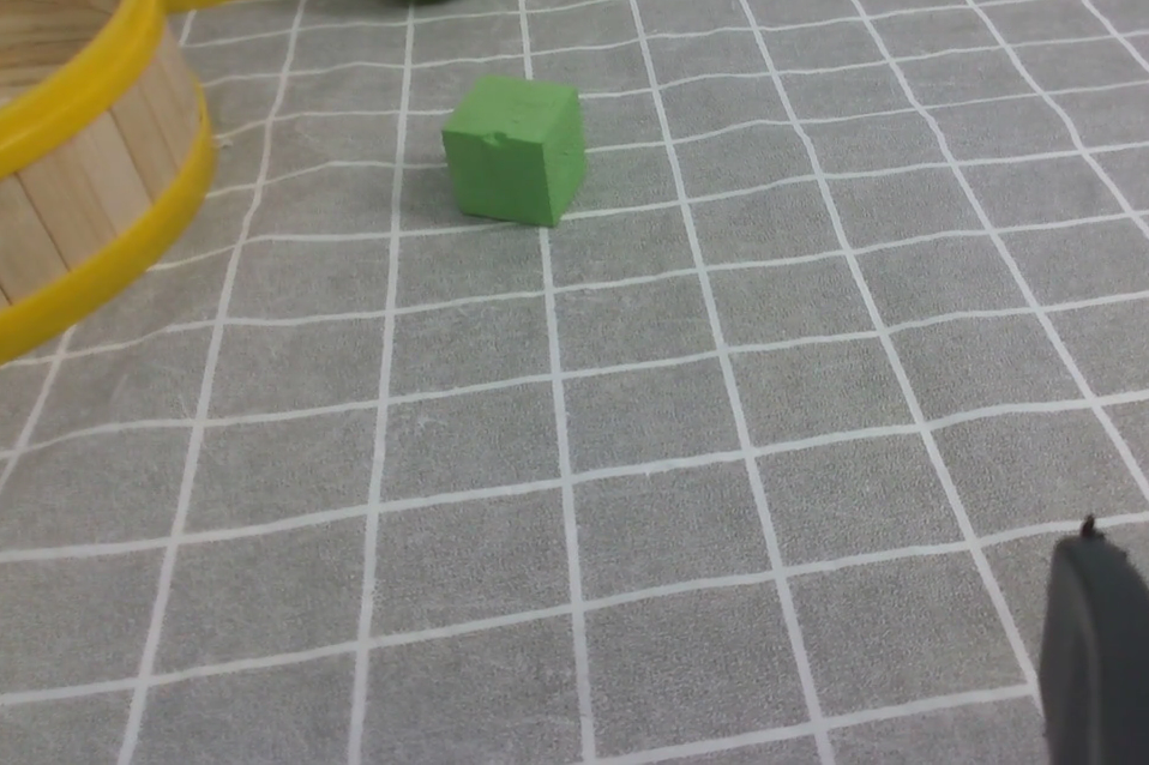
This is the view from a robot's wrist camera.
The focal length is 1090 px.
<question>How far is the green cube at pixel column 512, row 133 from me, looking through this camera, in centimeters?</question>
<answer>34.0cm</answer>
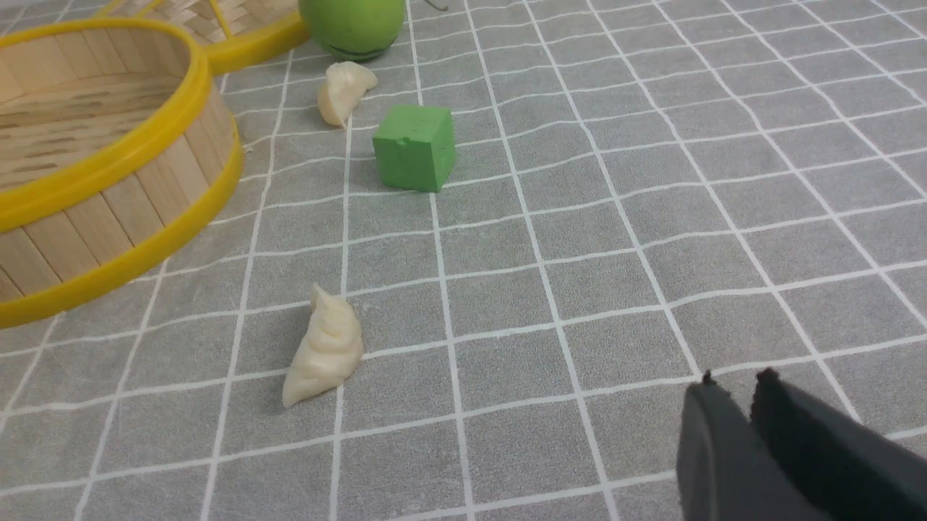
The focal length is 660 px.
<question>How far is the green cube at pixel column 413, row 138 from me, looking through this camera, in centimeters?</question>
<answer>34.6cm</answer>
